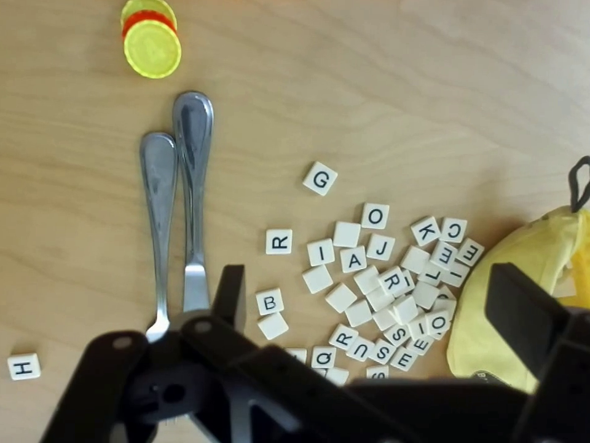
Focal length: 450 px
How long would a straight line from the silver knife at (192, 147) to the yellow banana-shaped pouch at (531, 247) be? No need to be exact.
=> Around 10 in, point to point.
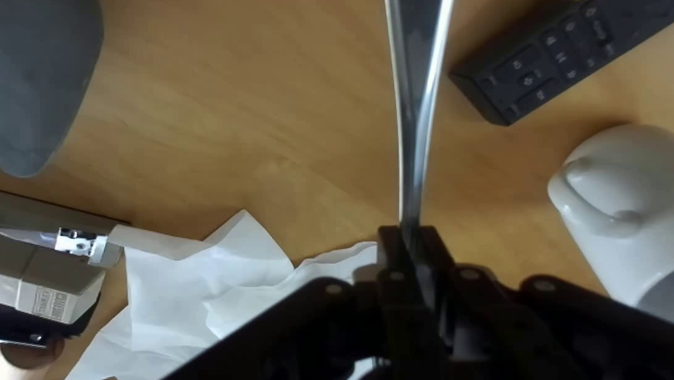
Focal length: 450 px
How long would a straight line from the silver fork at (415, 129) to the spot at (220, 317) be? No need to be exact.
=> Around 9 in, point to point.
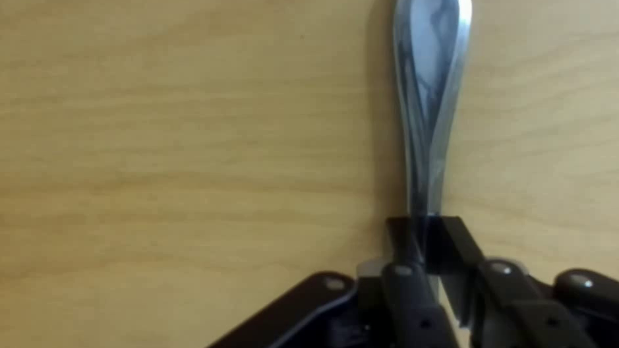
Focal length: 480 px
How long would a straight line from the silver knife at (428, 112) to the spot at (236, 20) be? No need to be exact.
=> Around 3 in, point to point.
